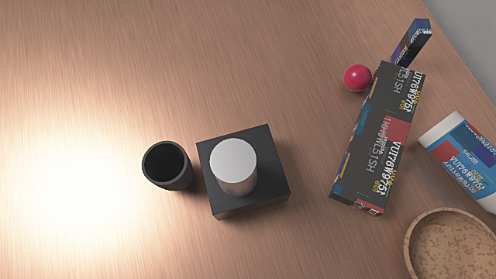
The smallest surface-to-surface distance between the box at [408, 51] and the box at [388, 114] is 0.9 centimeters.
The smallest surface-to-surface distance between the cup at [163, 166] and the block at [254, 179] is 1.2 centimeters.
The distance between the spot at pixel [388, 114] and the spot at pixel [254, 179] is 21.8 centimeters.
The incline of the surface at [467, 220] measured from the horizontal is 72°.
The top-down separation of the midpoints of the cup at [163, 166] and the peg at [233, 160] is 8.9 centimeters.
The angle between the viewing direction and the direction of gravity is 21°.
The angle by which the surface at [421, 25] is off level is 1°.
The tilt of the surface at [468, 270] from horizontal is 0°.
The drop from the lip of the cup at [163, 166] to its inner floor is 6.2 centimeters.
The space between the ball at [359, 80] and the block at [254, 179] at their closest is 13.9 centimeters.
